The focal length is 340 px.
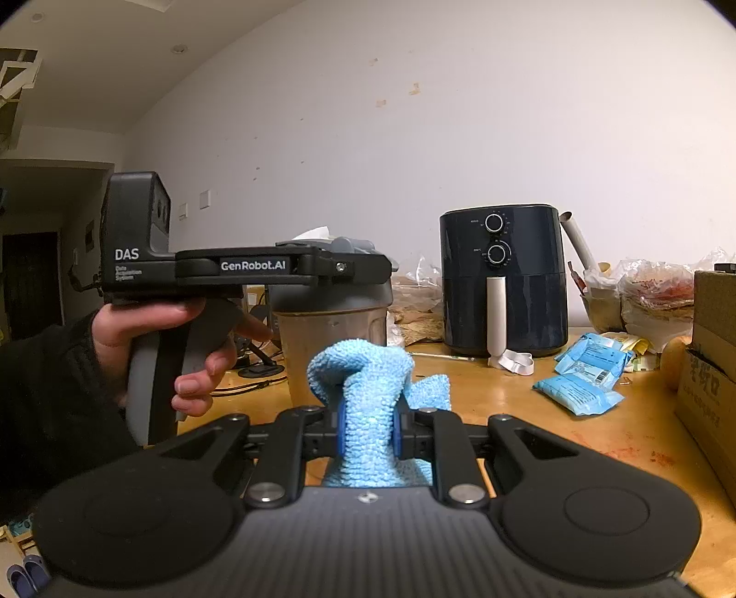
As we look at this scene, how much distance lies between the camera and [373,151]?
117.0 cm

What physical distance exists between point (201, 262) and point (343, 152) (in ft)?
3.971

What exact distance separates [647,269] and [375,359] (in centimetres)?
53.4

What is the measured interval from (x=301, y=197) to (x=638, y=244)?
49.71 inches

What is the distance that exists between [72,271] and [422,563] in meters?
4.077

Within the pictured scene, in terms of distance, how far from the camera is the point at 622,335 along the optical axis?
1.579 ft

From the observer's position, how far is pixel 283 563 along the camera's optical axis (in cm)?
3.8

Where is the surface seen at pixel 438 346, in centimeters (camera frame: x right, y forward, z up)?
(16.6, 77.5, -8.3)

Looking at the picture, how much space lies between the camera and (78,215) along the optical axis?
251.5 centimetres

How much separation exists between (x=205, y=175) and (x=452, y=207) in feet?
4.471

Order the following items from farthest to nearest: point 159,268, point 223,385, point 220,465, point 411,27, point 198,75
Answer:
point 198,75 → point 411,27 → point 223,385 → point 159,268 → point 220,465

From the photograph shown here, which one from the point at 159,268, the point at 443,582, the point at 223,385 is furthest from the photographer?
the point at 223,385

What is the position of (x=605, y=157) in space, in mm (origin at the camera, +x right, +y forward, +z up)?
(746, 792, 478)

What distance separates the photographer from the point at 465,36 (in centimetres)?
92.2

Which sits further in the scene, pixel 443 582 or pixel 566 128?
pixel 566 128

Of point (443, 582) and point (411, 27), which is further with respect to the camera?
point (411, 27)

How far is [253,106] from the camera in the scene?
142.7 cm

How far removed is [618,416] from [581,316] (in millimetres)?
644

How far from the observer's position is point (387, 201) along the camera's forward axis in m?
1.171

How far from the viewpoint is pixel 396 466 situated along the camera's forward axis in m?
0.097

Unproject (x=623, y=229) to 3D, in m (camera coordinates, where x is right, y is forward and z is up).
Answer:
(0.787, 0.803, 0.248)

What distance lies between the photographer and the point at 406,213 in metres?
1.144

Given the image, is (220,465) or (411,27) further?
(411,27)
